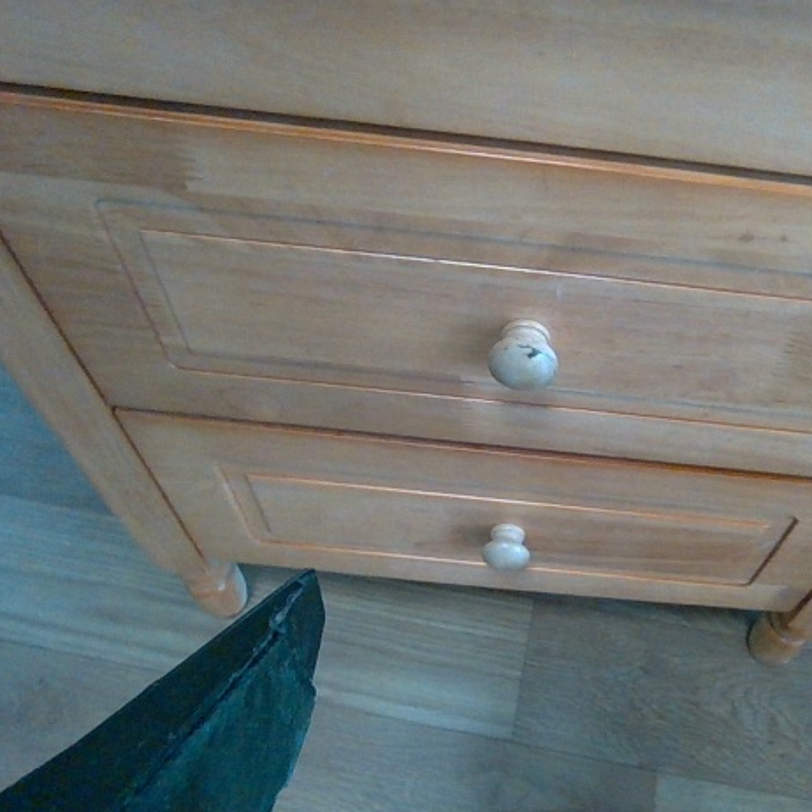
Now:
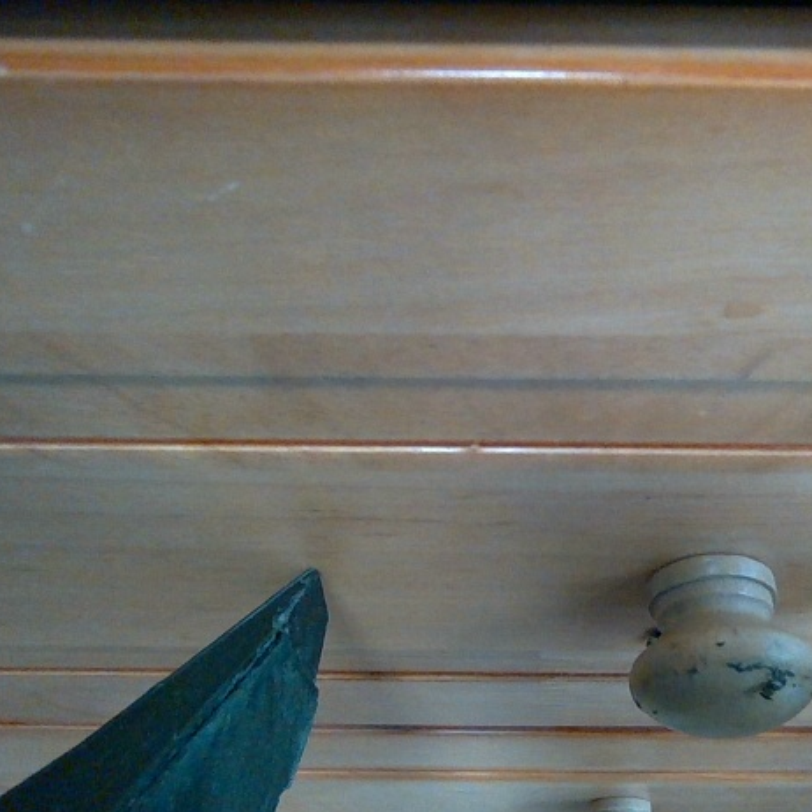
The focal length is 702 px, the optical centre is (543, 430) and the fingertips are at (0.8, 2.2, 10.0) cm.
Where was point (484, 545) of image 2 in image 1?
[439, 306]
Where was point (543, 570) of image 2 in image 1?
[462, 321]
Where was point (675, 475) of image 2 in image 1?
[505, 278]
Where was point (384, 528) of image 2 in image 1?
[403, 294]
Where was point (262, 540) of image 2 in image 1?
[358, 297]
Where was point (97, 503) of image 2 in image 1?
[300, 273]
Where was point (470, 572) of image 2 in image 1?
[434, 320]
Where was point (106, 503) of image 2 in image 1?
[303, 273]
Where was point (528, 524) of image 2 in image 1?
[455, 297]
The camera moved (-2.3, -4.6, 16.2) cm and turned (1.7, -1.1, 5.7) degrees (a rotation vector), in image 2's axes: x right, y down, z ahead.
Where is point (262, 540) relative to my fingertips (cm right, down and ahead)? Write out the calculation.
In image 1: (358, 297)
Lens distortion: small
Without the rotation = (358, 297) rotated by (-1.7, 1.1, -5.7) degrees = (362, 337)
Disparity in y = 337 - 540 = -203 px
Pixels from centre = 337 - 430 = -93 px
Depth = (focal length · move down - pixels from centre · move ahead) / disparity = (702 · (-4.6) - (-93) · 16.2) / (-203) = (-3229.2 - (-1506.6)) / (-203) = -1722.6 / (-203) = 8.5 cm
Right of the camera = (x - centre x) · depth / focal length = (262 - 543) · 8.5 / 702 = -3.4 cm
Down from the camera = (y - centre y) · depth / focal length = (540 - 430) · 8.5 / 702 = 1.3 cm
Offset = (right, down, depth) - fingertips = (-3.4, 1.3, 8.5) - (0.8, 2.2, 10.0) = (-4.2, -0.9, -1.5) cm
Is that point where the fingertips would close? maybe
